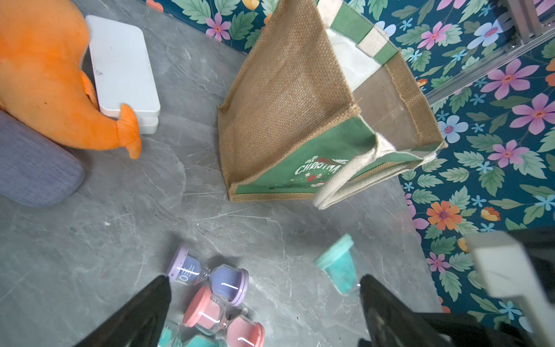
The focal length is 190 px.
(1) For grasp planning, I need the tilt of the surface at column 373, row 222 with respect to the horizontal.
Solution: 0 degrees
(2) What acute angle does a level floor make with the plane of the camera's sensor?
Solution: 42 degrees
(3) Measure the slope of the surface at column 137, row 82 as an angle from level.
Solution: 1 degree
